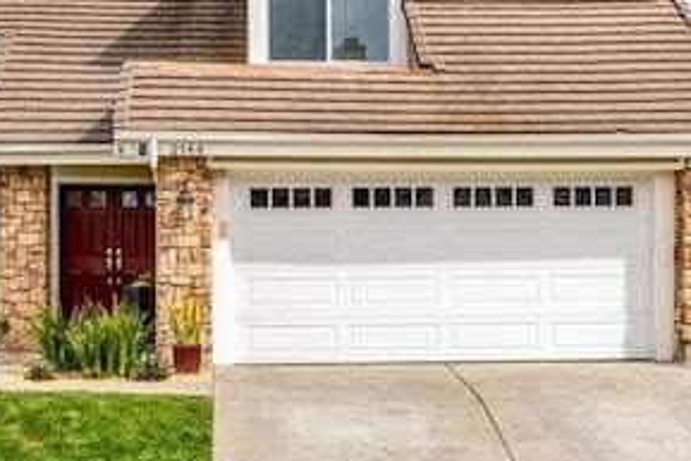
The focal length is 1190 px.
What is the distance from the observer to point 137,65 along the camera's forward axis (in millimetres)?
14429

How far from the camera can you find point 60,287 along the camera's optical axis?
1589cm

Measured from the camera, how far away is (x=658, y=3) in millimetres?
16857

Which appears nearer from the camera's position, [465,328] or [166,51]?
[465,328]

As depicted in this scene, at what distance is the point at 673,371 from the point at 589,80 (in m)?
3.70

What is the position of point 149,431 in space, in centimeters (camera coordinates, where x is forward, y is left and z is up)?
(1074, 177, -181)

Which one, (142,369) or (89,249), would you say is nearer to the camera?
(142,369)

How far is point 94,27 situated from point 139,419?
8509 millimetres

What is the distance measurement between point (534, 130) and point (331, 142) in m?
2.35

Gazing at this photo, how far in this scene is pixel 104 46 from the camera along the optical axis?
56.3 ft

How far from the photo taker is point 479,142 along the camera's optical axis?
13.7m

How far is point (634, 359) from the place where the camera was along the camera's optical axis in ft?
47.5

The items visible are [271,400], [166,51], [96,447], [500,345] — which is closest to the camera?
[96,447]

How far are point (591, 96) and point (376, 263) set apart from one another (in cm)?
333

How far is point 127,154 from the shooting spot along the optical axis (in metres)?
13.5

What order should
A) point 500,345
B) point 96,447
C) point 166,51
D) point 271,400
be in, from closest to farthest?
point 96,447 < point 271,400 < point 500,345 < point 166,51

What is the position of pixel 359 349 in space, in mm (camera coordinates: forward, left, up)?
(14158, -161, -1405)

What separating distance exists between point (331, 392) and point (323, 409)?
658 mm

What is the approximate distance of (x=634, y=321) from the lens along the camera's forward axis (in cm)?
1450

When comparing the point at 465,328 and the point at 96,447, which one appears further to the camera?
the point at 465,328

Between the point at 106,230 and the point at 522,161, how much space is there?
5.73 metres

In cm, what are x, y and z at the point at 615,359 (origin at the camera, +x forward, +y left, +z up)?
(1448, -320, -153)

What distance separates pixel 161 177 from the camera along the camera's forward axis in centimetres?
1353
